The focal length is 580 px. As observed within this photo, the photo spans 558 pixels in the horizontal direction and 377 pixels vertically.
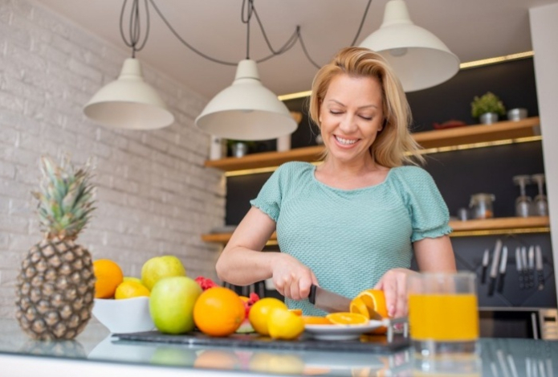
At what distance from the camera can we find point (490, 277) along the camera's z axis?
391 cm

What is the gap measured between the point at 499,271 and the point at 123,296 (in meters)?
3.34

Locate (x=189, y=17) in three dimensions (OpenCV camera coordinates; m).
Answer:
(-0.52, -1.00, 3.40)

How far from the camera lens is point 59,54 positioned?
3.38 meters

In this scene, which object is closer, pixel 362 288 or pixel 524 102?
pixel 362 288

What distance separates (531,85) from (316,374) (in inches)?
153

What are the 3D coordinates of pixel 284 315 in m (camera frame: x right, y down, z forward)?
(0.01, 0.20, 0.91)

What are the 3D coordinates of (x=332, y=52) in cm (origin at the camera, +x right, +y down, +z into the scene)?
(36, -90, 387)

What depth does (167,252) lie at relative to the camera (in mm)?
4172

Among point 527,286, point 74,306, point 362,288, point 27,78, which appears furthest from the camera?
point 527,286

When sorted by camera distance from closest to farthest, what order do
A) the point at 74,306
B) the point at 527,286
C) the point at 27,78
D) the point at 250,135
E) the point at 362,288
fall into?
1. the point at 74,306
2. the point at 362,288
3. the point at 250,135
4. the point at 27,78
5. the point at 527,286

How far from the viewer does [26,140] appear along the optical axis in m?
3.13

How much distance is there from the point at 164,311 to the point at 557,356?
25.5 inches

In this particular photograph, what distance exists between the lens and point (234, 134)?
259 cm

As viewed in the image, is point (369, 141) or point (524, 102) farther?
point (524, 102)

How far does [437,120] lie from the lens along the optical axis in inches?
169

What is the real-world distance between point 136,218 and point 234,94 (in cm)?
185

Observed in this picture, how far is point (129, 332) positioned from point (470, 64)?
3.70 metres

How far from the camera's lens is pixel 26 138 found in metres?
3.14

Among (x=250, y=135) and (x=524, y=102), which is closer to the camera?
(x=250, y=135)

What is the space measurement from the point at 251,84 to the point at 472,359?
1.81m

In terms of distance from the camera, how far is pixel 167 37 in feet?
12.0

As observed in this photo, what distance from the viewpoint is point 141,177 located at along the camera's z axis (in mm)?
3994
